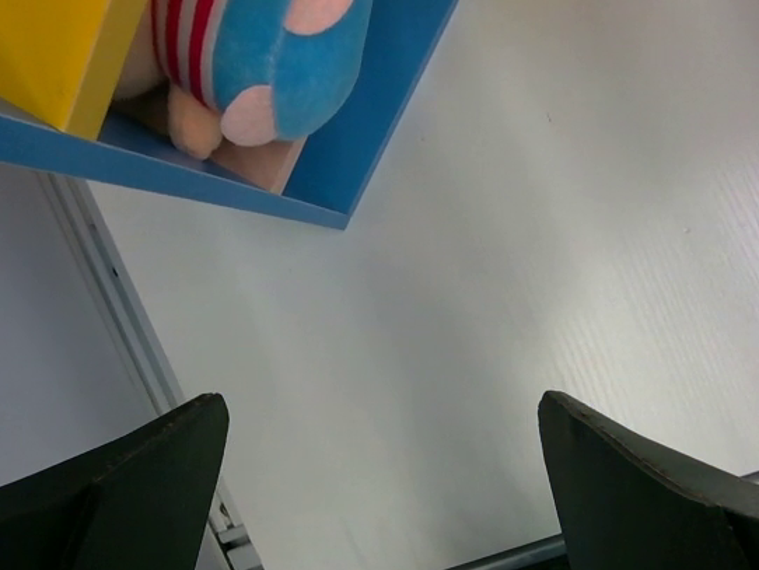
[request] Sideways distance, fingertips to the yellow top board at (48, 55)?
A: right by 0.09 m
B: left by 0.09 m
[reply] B
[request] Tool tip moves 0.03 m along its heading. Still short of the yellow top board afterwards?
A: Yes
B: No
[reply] A
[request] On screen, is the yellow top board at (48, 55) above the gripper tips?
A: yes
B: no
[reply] A
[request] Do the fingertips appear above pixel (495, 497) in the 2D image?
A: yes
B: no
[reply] A
